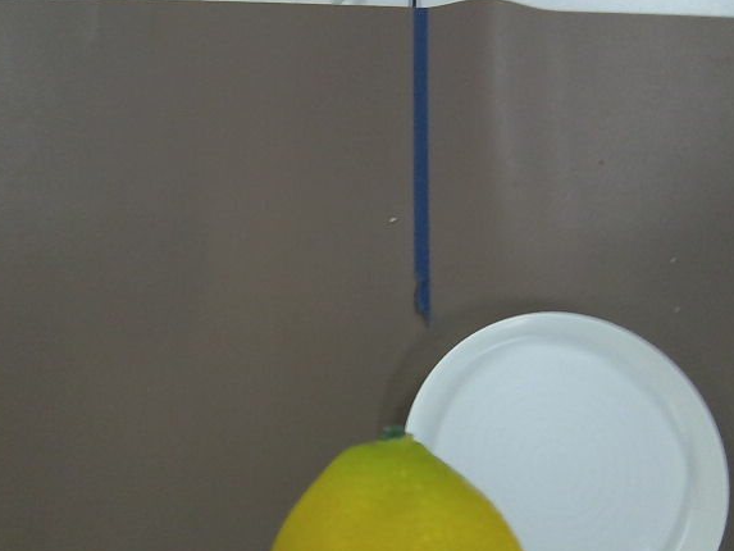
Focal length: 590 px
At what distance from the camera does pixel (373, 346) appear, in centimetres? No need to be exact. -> Depth: 37 centimetres.
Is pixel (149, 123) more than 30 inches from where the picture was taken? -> No.
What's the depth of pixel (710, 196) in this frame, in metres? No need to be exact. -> Maybe 0.39 metres.
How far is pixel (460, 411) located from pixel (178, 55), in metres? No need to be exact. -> Straight line: 0.30 metres.
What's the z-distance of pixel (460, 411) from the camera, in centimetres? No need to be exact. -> That's 35 centimetres.
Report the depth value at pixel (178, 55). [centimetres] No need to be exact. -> About 40 centimetres from the camera.
